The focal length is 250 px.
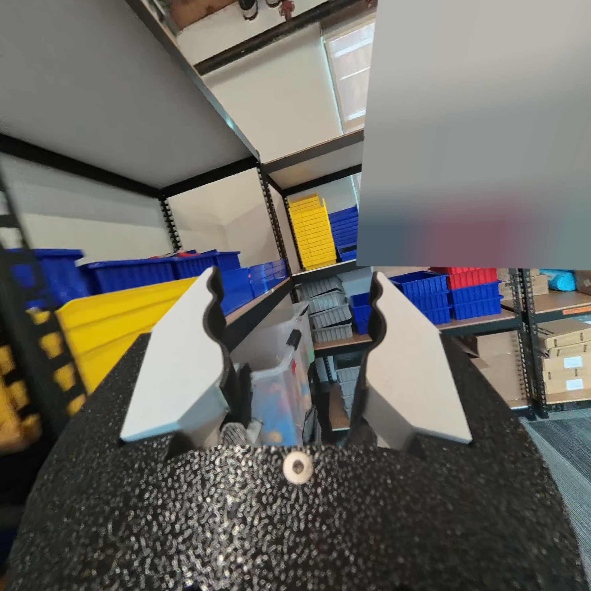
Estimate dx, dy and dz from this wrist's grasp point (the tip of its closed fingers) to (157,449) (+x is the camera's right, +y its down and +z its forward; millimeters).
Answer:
(-31, 50, -96)

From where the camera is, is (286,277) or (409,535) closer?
(409,535)

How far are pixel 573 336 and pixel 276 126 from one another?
2398 mm

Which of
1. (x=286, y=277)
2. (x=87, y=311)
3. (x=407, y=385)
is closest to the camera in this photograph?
(x=407, y=385)

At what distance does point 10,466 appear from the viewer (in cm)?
21.3

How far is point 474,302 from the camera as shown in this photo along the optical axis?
1.46 meters

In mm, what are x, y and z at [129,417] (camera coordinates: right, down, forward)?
(-42, 31, 62)

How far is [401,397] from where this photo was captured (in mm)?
67

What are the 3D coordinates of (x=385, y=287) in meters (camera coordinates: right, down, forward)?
(0.042, -0.004, 0.115)

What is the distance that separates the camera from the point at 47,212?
84.5 cm

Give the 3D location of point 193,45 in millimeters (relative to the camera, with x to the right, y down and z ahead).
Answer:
(-806, -1980, 1965)

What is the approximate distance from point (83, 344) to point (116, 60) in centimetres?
69.7

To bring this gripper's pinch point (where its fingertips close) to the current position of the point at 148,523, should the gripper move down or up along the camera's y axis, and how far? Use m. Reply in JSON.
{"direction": "down", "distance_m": 0.054}

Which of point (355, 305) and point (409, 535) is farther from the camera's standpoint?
point (355, 305)

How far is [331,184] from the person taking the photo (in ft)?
6.52

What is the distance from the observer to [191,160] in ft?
3.78

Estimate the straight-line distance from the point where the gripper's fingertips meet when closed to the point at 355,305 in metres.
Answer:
1.90

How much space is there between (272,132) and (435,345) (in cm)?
233.2

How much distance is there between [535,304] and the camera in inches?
56.75

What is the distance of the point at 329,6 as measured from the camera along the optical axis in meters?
1.59

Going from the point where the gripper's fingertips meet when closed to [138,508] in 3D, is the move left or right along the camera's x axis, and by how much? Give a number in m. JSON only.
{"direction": "left", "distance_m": 0.028}

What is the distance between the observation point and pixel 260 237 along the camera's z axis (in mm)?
2176

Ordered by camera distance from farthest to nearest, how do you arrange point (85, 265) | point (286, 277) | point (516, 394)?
point (516, 394), point (286, 277), point (85, 265)

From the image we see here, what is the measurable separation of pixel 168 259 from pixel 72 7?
505 millimetres

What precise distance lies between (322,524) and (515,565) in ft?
0.10

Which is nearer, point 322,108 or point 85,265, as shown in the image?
point 85,265
